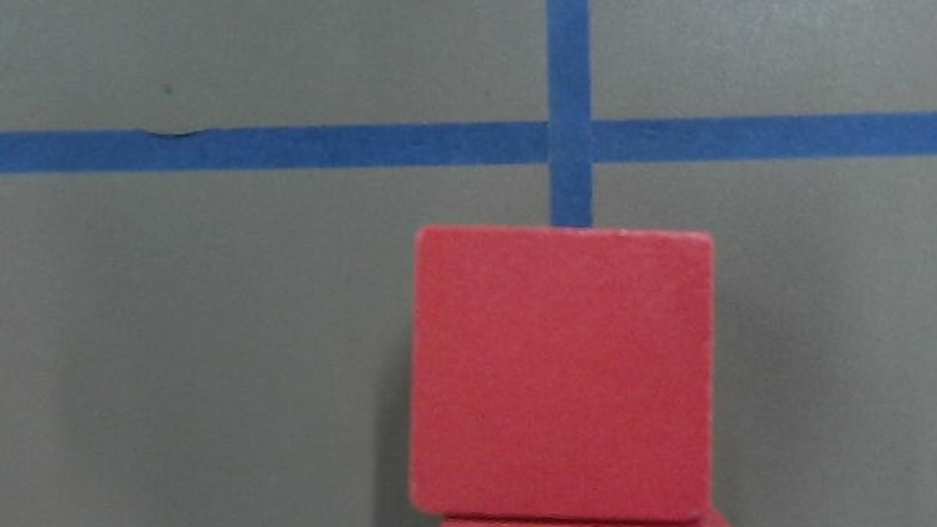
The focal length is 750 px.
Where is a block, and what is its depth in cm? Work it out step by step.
Pixel: (561, 396)
Edge pixels: (415, 370), (710, 378)
Span in pixels = sqrt((710 - 415)^2 + (378 - 370)^2) = 295 px
Physical span: about 5.1 cm
Distance = focal length * physical span / span in pixels = 750 * 5.1 / 295 = 13.0 cm
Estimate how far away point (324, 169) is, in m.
0.182
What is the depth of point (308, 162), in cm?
18.2
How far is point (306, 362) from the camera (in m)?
0.182
